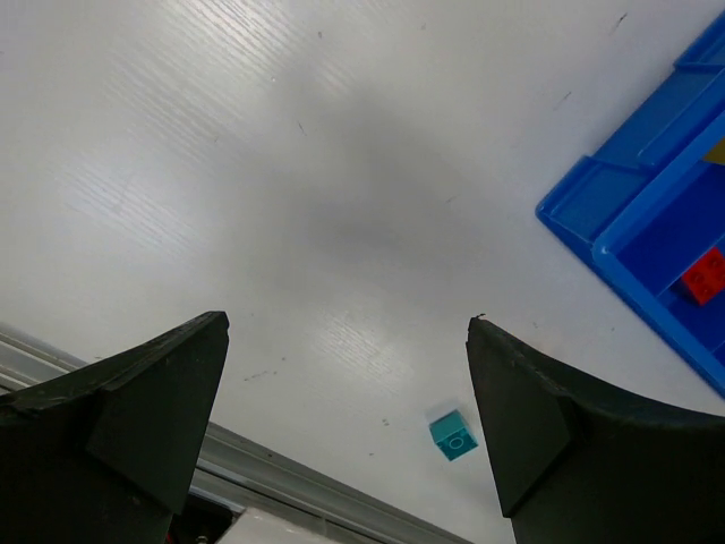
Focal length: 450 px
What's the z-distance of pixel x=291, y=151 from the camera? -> Approximately 29.9 cm.
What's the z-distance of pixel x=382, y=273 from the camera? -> Approximately 34.6 cm.
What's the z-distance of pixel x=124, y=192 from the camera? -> Approximately 29.6 cm.
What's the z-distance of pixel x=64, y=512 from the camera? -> Approximately 7.2 cm.
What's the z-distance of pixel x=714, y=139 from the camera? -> Approximately 24.6 cm.
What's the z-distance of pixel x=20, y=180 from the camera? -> Approximately 28.5 cm.
